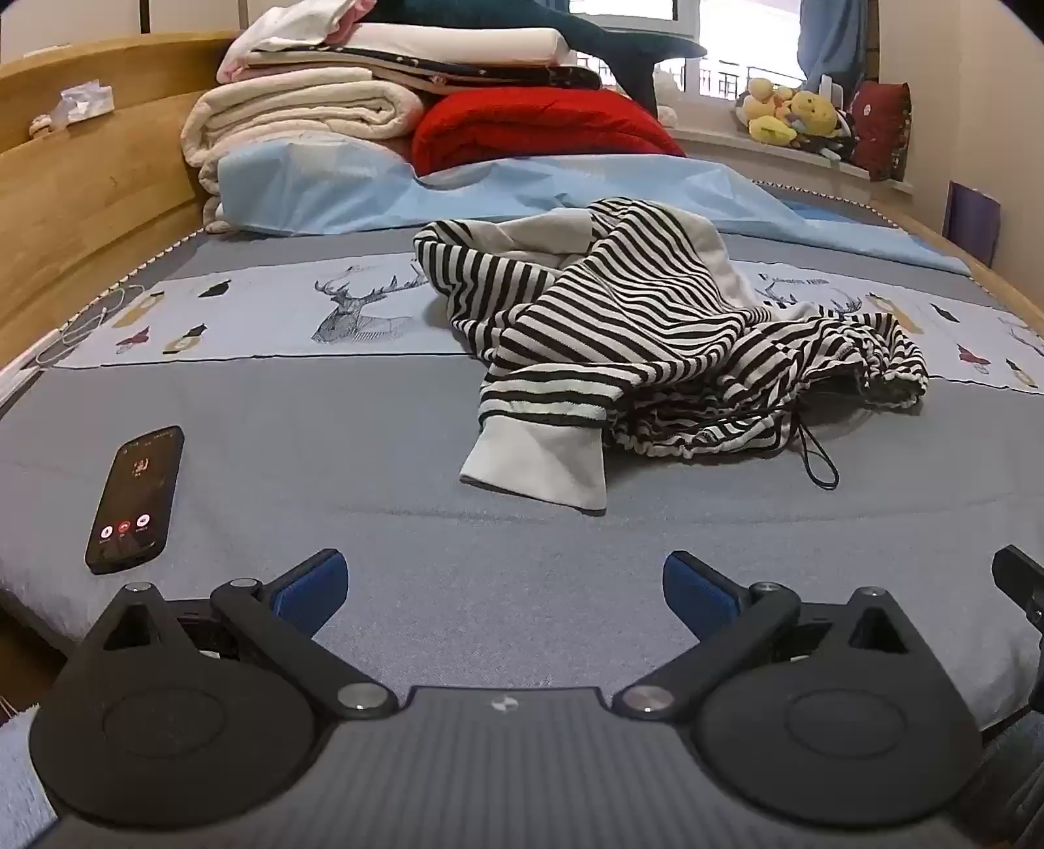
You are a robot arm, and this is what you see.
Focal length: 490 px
I'd like to know the width of the white cuff. 4.8 centimeters, roughly.
Estimate the physical length of the white cuff from the picture. Roughly 9.1 centimeters at its longest.
How far away from the viewer does the light blue cloth at column 280, row 187 sit? Estimated at 81.5 centimeters.
